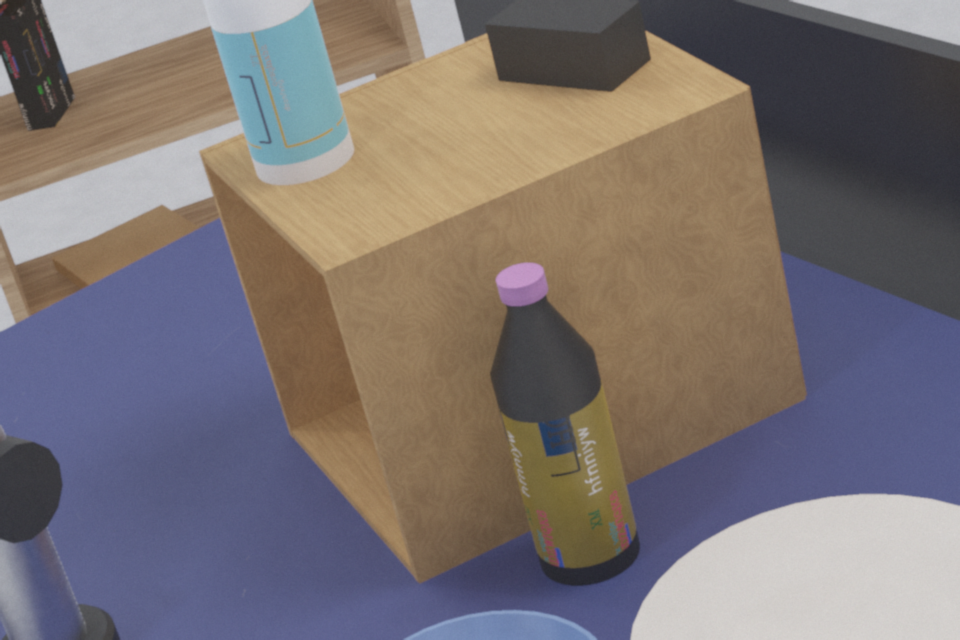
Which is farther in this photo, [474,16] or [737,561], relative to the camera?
[474,16]

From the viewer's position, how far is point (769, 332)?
5.149 ft

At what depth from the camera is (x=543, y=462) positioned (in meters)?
1.431

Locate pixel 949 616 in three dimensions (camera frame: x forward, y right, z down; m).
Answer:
(1.362, 0.282, 0.178)

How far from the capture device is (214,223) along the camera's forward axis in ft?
6.806

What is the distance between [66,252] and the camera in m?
2.989

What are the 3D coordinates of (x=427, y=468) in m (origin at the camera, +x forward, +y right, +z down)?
(1.489, -0.034, 0.097)

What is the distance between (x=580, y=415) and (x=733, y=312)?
184mm

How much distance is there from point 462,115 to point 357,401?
0.279m

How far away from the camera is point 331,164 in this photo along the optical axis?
1522mm

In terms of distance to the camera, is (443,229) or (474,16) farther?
(474,16)

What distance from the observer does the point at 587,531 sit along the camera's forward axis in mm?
1456

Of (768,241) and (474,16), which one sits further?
(474,16)

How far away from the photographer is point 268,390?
5.871 feet

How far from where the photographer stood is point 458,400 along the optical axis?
1.479 m

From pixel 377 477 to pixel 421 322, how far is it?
220mm

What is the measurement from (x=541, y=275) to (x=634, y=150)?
4.95 inches
